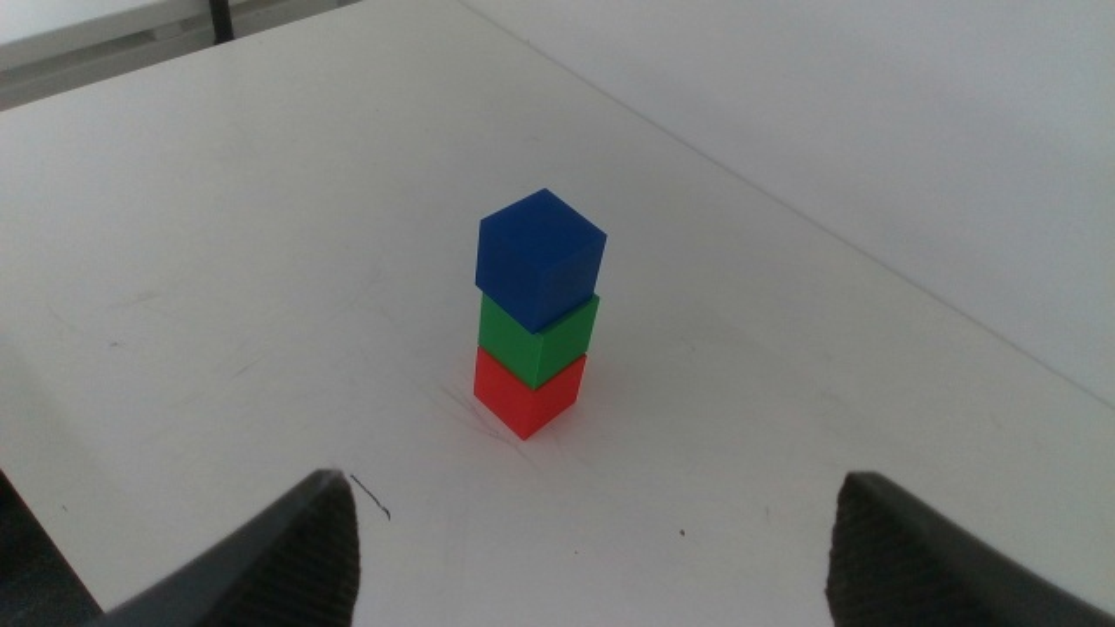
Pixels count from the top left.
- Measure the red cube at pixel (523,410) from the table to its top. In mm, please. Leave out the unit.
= 45
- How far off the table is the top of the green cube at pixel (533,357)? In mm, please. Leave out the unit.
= 94
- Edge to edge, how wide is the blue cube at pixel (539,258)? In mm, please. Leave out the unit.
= 72
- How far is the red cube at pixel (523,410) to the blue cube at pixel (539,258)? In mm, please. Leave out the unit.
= 118
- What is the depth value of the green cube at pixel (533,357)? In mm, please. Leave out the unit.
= 452
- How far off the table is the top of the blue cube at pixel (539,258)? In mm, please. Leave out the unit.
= 148
